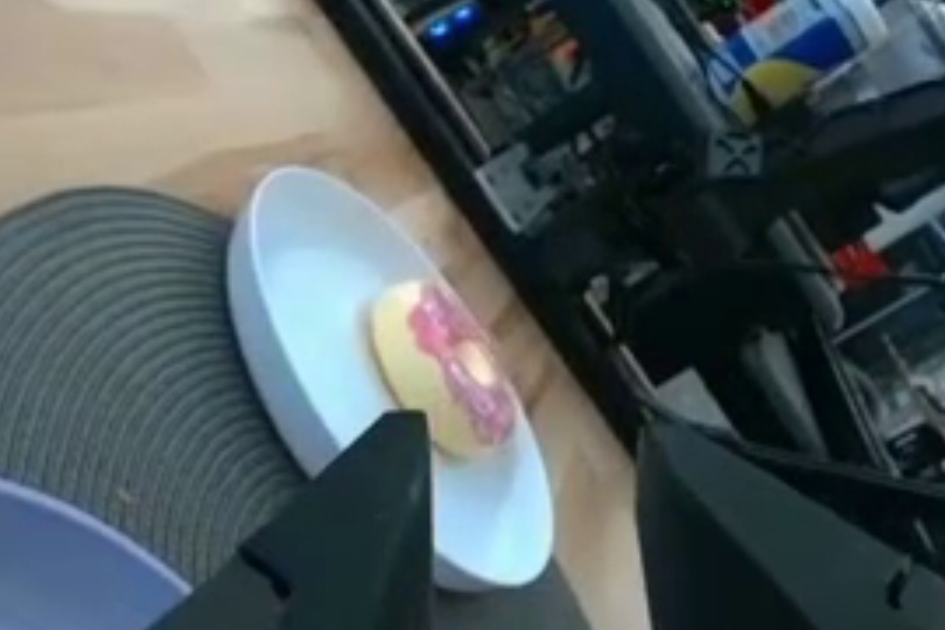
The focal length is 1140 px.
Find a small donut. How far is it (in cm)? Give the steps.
Pixel: (425, 334)
Edge pixels: (399, 284), (483, 453)
Size in pixels = sqrt((483 - 399)^2 + (453 - 284)^2) = 189 px
Physical size: about 7.9 cm
Distance from the camera = focal length * physical size / size in pixels = 1140 * 7.9 / 189 = 47.7 cm
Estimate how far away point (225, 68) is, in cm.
56.2
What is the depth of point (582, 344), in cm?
79.1
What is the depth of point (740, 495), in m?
0.09
